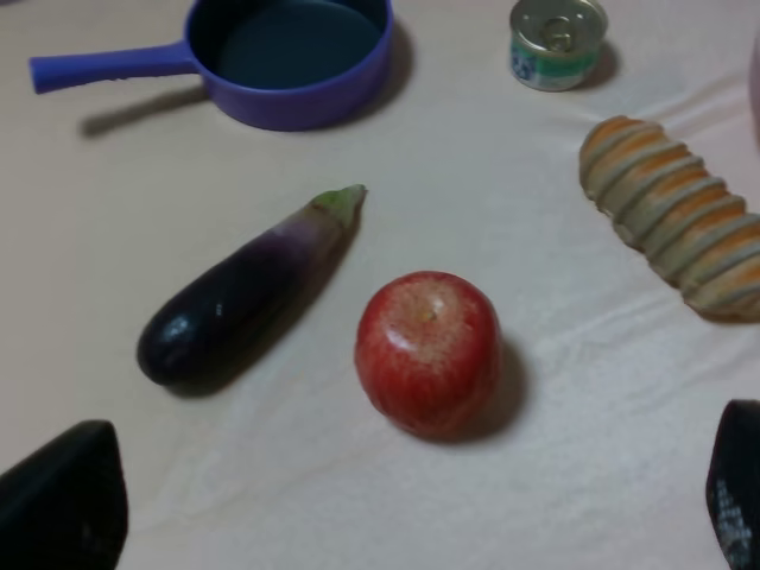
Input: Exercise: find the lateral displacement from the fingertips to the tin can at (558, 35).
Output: 0.113m right
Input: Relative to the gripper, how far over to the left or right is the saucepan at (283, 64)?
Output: 0.071m left
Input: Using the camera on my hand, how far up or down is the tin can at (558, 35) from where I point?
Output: 0.042m up
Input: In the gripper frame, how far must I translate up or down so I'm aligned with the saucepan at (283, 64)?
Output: 0.022m up
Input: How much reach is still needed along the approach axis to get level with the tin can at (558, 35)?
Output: 0.401m
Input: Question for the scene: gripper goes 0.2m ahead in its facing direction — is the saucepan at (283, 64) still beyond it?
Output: Yes
